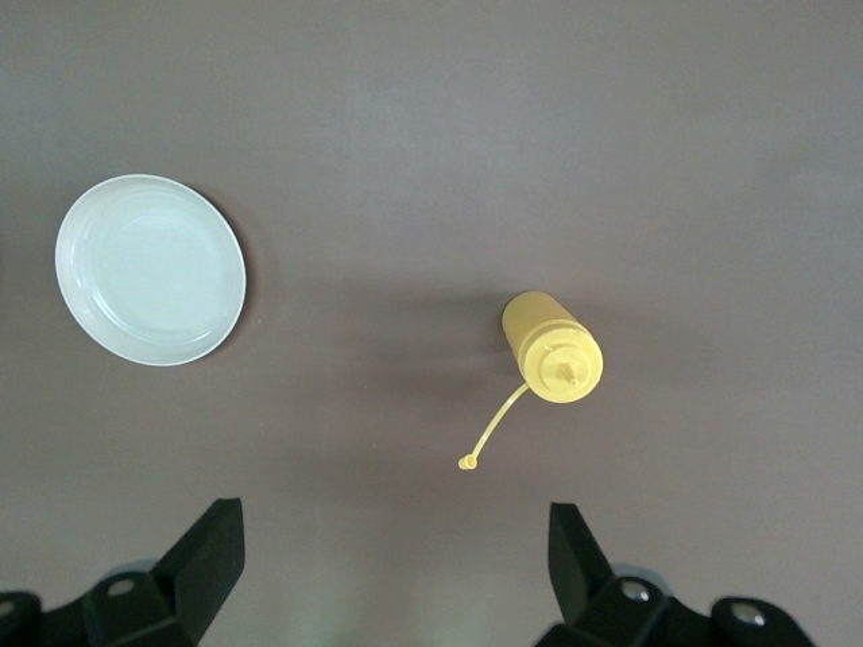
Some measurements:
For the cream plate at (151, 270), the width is 20 centimeters.
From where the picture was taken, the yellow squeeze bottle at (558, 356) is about 40 centimeters away.
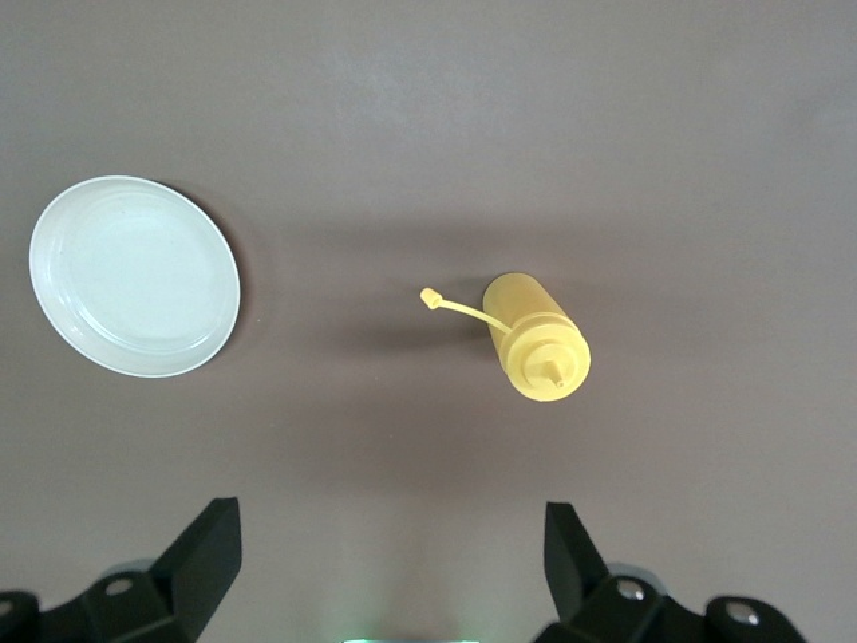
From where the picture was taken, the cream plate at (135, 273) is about 51 centimeters away.
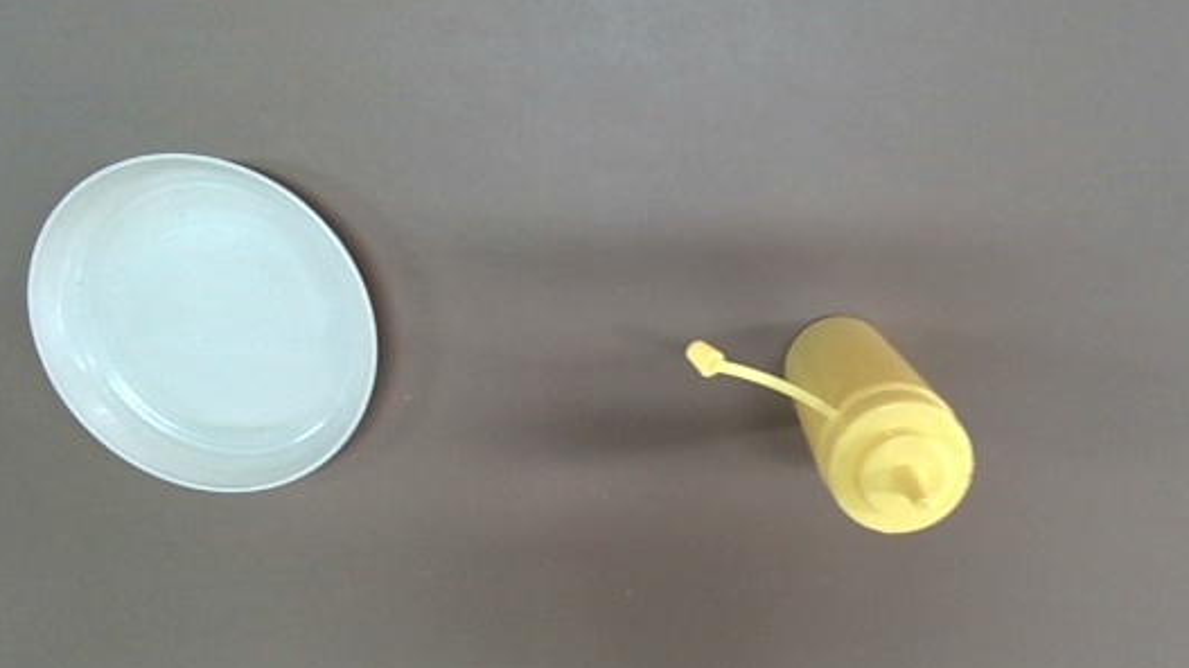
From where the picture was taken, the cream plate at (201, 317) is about 51 centimeters away.
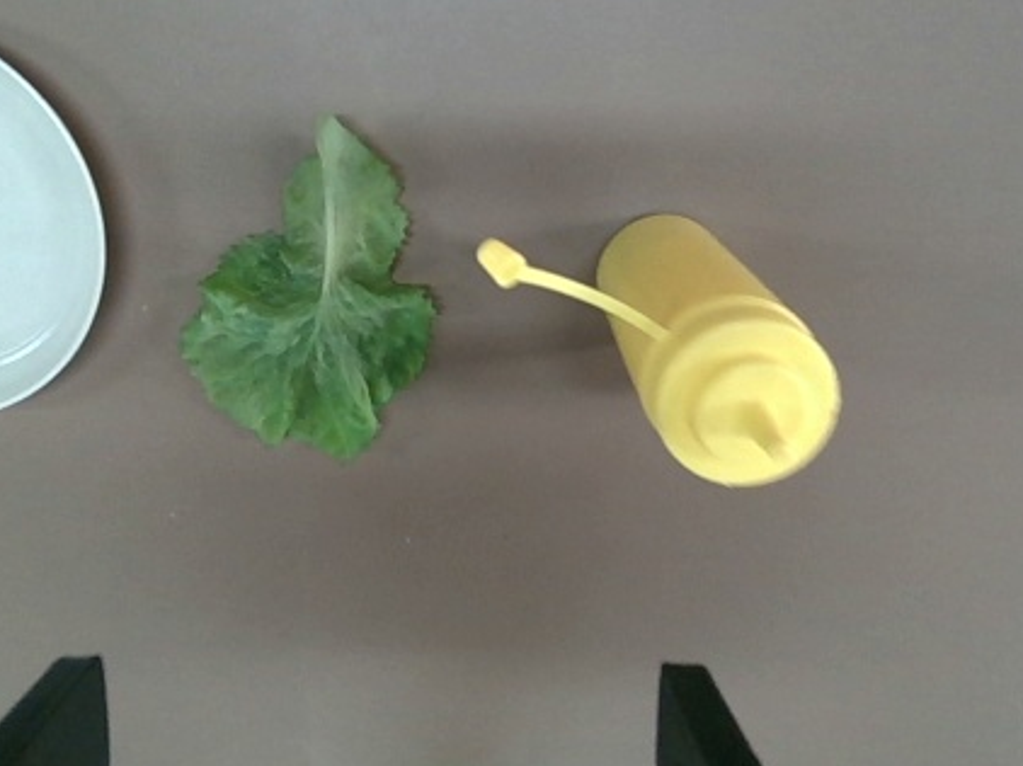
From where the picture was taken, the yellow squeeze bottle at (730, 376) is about 31 centimeters away.
